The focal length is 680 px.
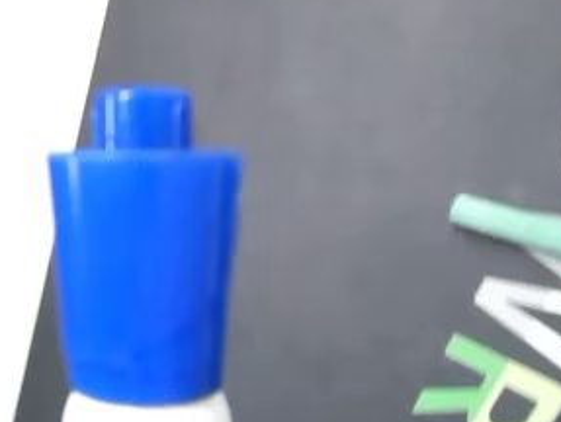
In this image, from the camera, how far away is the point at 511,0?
221 mm

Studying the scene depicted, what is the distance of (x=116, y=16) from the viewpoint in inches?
10.82

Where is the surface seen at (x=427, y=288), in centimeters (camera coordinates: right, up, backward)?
(4.9, -2.7, -24.0)

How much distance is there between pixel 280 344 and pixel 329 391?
0.084ft

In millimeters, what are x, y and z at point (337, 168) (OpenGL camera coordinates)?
(19, 14, -247)

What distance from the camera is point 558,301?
22.5 cm

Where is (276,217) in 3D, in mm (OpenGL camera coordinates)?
(-1, -3, -259)

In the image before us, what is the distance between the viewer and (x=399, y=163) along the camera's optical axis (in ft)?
0.784

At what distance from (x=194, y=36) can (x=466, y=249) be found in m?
0.125

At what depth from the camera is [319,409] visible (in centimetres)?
26.2

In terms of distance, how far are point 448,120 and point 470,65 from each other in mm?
17

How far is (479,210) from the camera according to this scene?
223mm

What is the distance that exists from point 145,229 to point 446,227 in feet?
0.563

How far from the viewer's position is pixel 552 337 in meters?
0.226

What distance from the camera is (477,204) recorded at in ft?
0.735

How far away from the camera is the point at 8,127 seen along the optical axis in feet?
1.002
